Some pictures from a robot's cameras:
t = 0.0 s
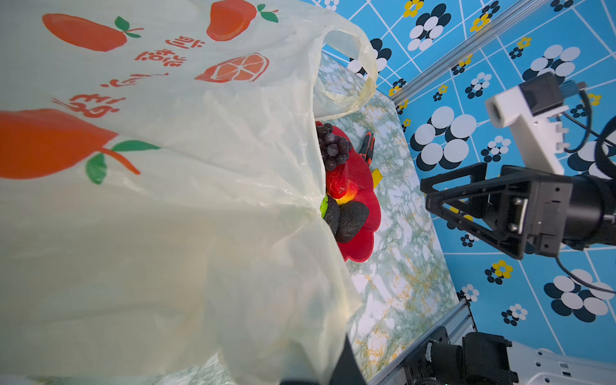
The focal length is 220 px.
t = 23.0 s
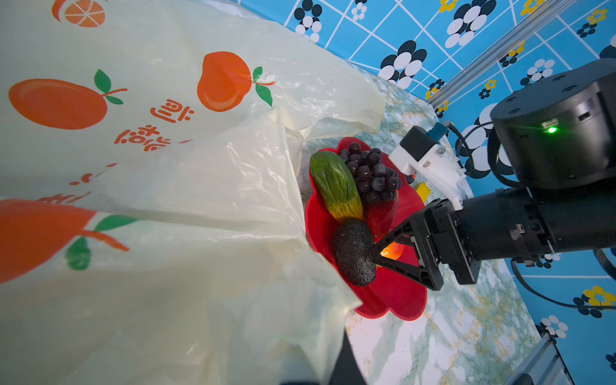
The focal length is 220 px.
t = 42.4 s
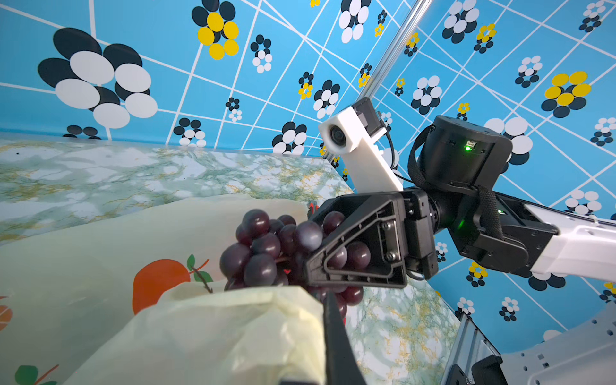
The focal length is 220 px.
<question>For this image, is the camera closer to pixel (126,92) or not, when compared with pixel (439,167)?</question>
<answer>No</answer>
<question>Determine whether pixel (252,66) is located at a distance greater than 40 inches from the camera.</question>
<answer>No</answer>
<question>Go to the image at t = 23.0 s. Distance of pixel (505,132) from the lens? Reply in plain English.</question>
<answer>Looks like 6.2 inches.</answer>
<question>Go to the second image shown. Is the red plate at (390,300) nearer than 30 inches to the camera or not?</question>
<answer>Yes</answer>
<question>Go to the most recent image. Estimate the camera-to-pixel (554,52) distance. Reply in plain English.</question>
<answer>Around 21.2 inches.</answer>
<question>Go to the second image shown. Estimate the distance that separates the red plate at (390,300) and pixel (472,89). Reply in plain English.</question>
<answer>Approximately 30.1 inches.</answer>
